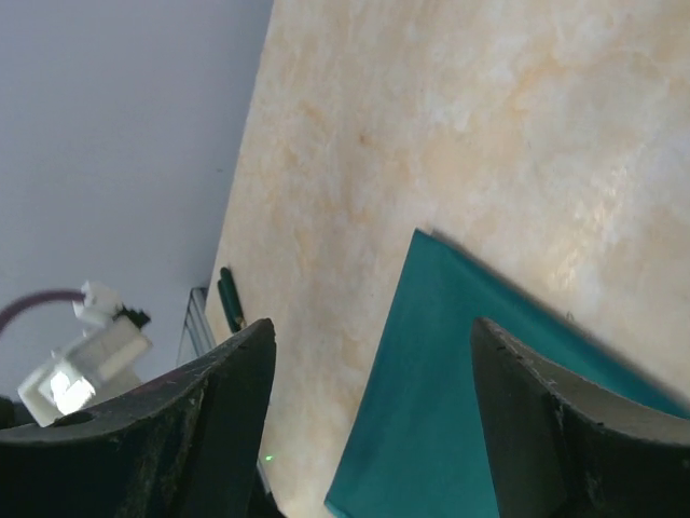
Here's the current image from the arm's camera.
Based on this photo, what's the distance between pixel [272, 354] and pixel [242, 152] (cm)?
Roughly 47.9 centimeters.
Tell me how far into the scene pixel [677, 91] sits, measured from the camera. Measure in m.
0.176 meters.
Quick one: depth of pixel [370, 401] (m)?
Looks like 0.355 meters.
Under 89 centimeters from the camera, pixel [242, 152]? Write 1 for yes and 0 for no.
1
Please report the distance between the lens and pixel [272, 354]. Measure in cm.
Approximately 14.3 centimeters.
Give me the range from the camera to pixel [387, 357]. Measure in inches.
It's roughly 13.3 inches from the lens.
